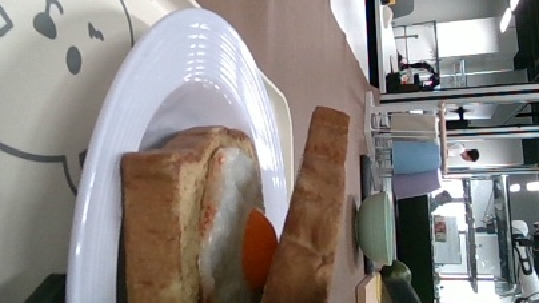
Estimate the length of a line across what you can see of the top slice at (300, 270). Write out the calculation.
True size ≈ 1.8 cm
Endpoints: (272, 264), (330, 278)
Size in pixels = sqrt((330 - 272)^2 + (278 - 264)^2) = 60 px
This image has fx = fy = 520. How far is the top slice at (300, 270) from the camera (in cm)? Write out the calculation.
Distance = focal length * true size / size in pixels = 520 * 1.8 / 60 = 15.6 cm
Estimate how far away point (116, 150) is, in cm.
14.9
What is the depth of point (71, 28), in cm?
19.4
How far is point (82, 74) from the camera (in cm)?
19.9
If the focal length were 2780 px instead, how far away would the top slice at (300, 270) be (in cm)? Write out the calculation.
Distance = focal length * true size / size in pixels = 2780 * 1.8 / 60 = 83.4 cm
